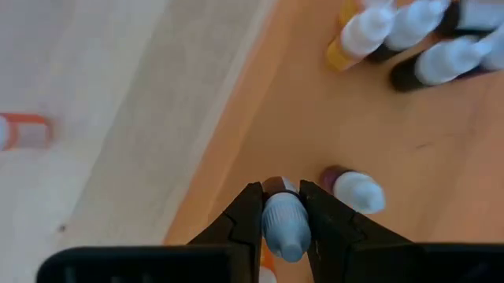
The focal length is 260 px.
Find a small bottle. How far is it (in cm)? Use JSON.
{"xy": [453, 56], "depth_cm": 10.7}
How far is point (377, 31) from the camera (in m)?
0.11
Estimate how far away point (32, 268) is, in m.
0.14
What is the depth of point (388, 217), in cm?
15.1
